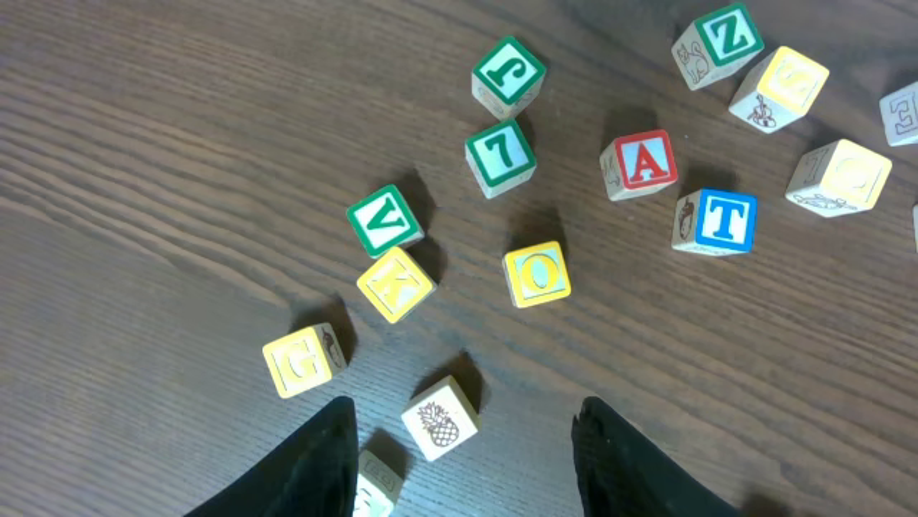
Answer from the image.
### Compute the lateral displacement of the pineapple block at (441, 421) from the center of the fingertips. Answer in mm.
left by 10 millimetres

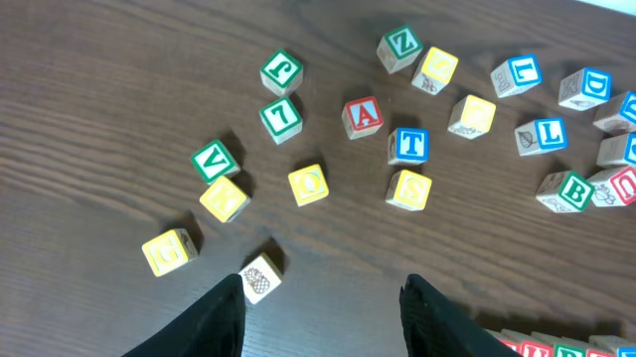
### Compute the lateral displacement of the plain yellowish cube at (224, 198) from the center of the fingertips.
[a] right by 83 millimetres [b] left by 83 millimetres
[b]

